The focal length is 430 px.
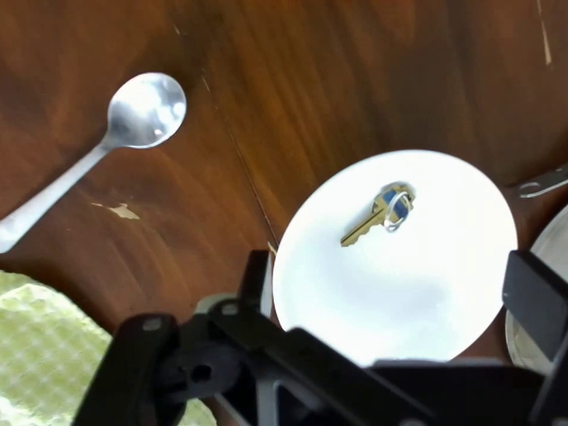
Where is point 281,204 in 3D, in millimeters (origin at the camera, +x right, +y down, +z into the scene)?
(-1, -5, 244)

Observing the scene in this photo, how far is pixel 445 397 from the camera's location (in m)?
0.084

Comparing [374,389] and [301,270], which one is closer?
[374,389]

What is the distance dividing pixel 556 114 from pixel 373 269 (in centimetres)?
14.1

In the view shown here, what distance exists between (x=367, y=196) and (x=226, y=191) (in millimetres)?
77

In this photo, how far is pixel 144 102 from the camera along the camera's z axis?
0.680 feet

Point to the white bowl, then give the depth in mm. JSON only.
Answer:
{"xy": [447, 267], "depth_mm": 256}

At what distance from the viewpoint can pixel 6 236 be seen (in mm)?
230

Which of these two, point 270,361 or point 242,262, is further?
point 242,262

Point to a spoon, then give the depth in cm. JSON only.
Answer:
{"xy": [146, 110], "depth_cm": 20.9}

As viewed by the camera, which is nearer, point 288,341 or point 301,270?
point 288,341

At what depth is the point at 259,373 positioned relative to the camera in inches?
3.71

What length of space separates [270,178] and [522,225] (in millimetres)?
163

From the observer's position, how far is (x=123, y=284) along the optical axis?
9.74 inches

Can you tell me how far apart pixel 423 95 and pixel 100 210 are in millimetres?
183

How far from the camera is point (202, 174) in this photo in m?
0.233

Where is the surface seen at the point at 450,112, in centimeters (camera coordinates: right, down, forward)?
(9.4, -5.6, 23.9)

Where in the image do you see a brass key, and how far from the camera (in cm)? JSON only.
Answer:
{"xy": [364, 229], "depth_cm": 24.4}

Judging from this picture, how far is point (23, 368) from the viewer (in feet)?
0.792

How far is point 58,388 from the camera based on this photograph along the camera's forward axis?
244 millimetres
